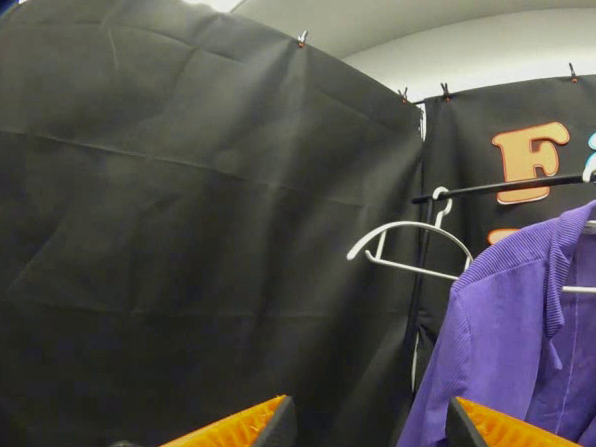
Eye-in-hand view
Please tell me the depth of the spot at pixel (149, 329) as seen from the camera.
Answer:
25.1 in
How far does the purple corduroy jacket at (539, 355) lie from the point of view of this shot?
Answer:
10.2 in
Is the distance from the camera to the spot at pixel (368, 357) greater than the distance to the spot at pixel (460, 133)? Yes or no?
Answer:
No
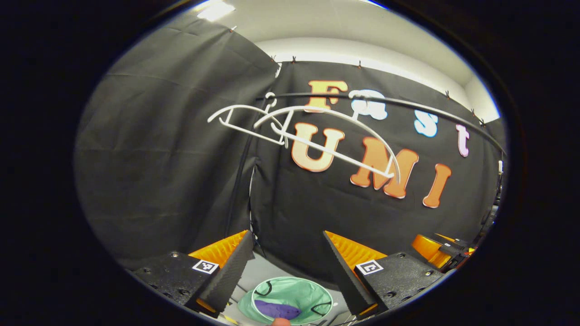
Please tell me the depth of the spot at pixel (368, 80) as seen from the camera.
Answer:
27.8 in
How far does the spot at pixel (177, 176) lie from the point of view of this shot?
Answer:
24.2 in
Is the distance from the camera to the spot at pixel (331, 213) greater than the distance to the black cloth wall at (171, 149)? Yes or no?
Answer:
Yes
